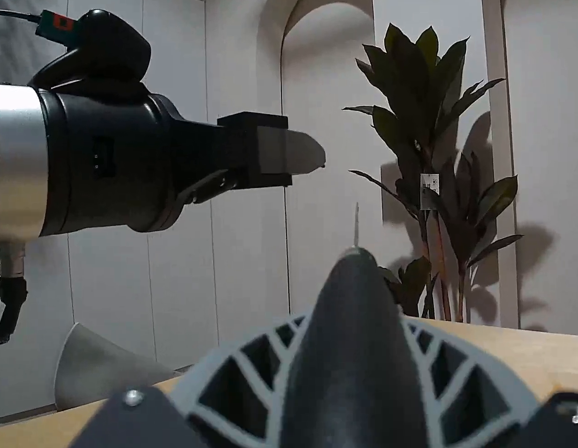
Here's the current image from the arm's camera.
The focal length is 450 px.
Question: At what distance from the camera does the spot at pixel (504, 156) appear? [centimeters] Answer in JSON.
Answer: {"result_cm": 153.7}

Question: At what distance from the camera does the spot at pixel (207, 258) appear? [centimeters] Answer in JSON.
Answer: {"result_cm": 267.9}

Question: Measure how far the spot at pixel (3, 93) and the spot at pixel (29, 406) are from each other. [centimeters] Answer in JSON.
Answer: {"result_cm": 232.3}

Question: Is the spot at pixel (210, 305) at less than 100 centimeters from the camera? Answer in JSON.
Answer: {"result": false}

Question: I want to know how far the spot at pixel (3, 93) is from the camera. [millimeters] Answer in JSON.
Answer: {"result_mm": 198}

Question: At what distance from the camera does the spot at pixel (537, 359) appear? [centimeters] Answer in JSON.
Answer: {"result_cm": 45.6}

